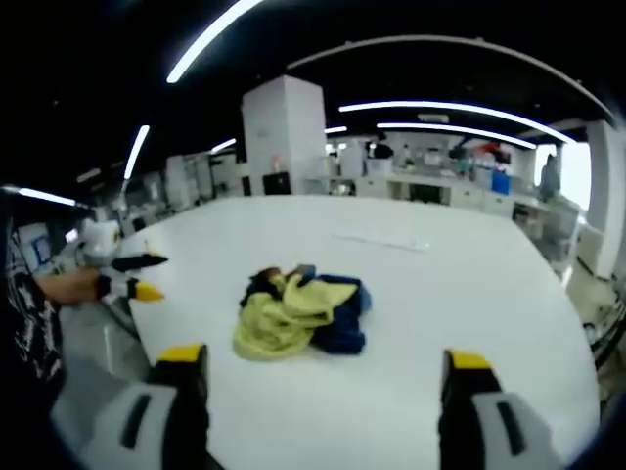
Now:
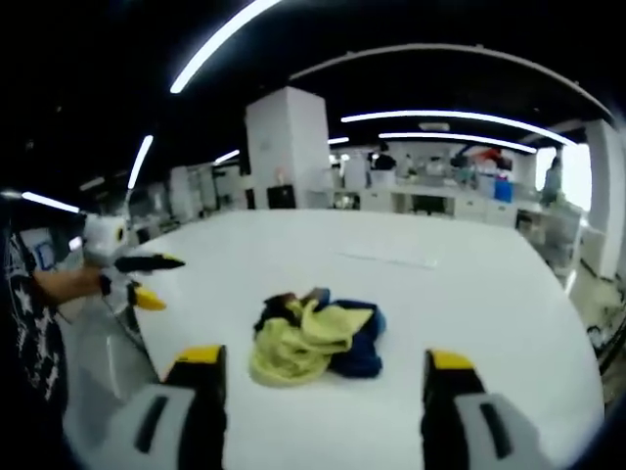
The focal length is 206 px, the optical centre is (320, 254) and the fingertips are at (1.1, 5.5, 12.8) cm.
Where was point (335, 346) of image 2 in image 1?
[316, 319]
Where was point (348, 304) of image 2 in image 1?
[331, 278]
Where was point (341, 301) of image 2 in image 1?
[324, 276]
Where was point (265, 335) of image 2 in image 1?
[249, 309]
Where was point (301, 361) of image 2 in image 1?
[283, 334]
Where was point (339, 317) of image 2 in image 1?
[322, 291]
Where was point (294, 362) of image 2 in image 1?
[276, 335]
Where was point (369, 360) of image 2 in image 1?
[351, 335]
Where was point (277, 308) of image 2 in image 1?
[262, 284]
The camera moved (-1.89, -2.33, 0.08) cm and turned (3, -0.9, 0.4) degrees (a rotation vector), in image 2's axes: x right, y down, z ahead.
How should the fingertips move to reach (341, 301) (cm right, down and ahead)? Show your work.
In image 1: (324, 276)
Lens distortion: too large to triangulate
Estimated depth ≈ 31.0 cm
Right of the camera ≈ 3.1 cm
Down from the camera ≈ 7.3 cm
Offset = (right, down, depth) − fingertips = (3.1, 7.3, 31.0) − (1.1, 5.5, 12.8) = (2.0, 1.8, 18.2) cm
Between the fingers? no
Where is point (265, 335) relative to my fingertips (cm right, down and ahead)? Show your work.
In image 1: (249, 309)
Lens distortion: too large to triangulate
Estimated depth ≈ 28.7 cm
Right of the camera ≈ -8.4 cm
Down from the camera ≈ 12.3 cm
Offset = (right, down, depth) − fingertips = (-8.4, 12.3, 28.7) − (1.1, 5.5, 12.8) = (-9.5, 6.8, 15.9) cm
Between the fingers? no
